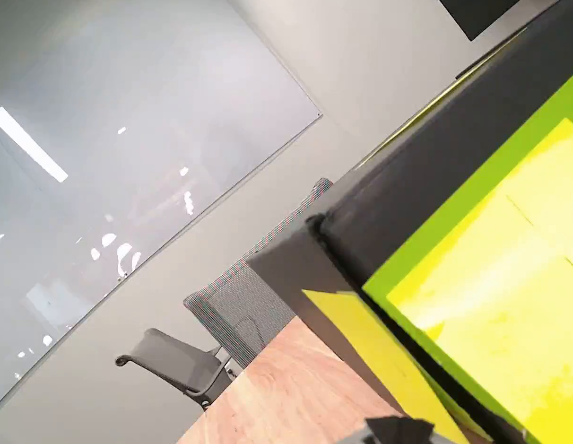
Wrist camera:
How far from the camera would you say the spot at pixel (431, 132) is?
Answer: 0.12 m.
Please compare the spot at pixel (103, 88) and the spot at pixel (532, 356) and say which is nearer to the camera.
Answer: The spot at pixel (532, 356) sits closer.
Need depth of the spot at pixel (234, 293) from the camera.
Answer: 1.06 m.
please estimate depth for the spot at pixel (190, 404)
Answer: That's 2.57 m.
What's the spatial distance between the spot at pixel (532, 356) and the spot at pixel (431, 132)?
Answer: About 0.06 m, straight-line.
